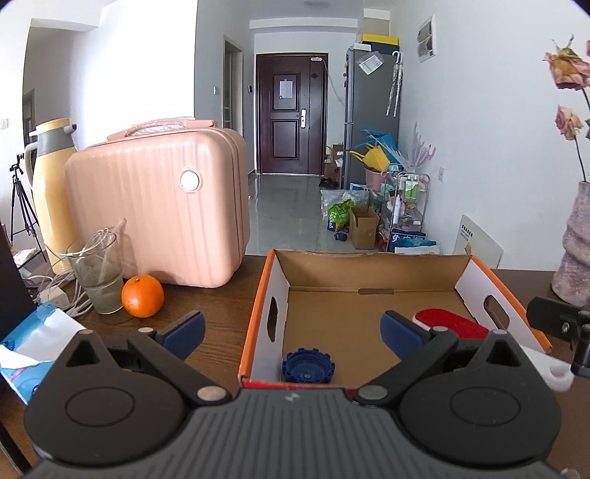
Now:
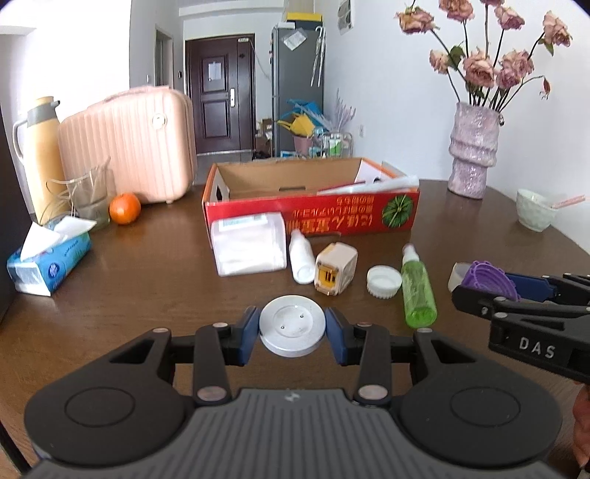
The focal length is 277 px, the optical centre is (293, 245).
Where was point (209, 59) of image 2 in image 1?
[281, 76]
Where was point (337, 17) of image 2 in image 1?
[417, 42]
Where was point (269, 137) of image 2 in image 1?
[339, 165]
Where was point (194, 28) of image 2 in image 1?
[265, 43]
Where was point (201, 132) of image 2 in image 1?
[269, 149]
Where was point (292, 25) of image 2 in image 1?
[368, 47]
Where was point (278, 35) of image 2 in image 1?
[353, 57]
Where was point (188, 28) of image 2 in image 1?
[259, 41]
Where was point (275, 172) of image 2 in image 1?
[355, 269]
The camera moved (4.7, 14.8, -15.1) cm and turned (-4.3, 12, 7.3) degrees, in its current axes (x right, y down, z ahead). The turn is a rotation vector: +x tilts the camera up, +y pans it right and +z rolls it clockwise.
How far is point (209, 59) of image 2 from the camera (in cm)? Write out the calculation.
Match in image 1: (281, 76)
Lens distortion: too large to triangulate
Depth: about 362.1 cm
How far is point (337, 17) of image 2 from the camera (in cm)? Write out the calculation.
Match in image 1: (417, 42)
Lens distortion: too large to triangulate
Depth: about 185.0 cm
